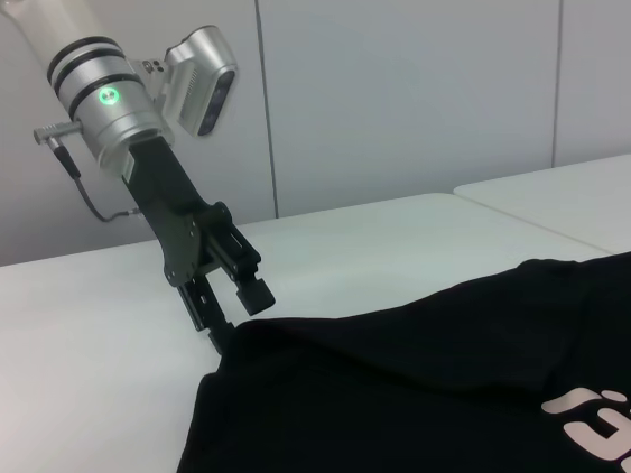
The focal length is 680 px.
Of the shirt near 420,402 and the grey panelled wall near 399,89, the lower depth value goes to the shirt.
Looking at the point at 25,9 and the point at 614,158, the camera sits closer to the point at 25,9.
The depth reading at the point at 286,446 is 36.8 cm.
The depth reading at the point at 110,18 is 75.9 cm.
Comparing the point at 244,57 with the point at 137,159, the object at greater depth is the point at 244,57.
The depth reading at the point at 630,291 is 52.7 cm.
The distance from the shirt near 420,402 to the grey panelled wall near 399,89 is 55.9 cm.
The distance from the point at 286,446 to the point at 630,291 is 31.1 cm.
